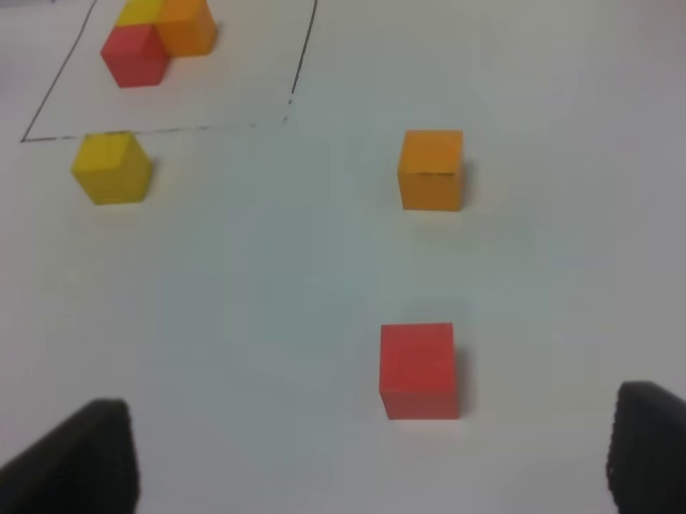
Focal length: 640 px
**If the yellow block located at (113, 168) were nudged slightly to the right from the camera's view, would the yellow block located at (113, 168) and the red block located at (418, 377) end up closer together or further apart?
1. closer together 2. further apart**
1. closer together

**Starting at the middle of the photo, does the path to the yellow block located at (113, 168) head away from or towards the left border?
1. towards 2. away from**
1. towards

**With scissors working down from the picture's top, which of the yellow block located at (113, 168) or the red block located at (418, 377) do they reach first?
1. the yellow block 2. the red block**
1. the yellow block

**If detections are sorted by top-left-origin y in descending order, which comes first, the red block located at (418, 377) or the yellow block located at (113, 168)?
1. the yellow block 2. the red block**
2. the red block

